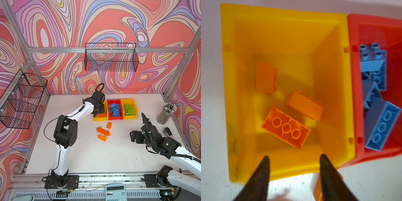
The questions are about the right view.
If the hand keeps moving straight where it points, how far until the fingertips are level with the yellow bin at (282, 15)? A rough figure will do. 0.06 meters
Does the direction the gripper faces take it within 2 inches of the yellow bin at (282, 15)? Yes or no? No
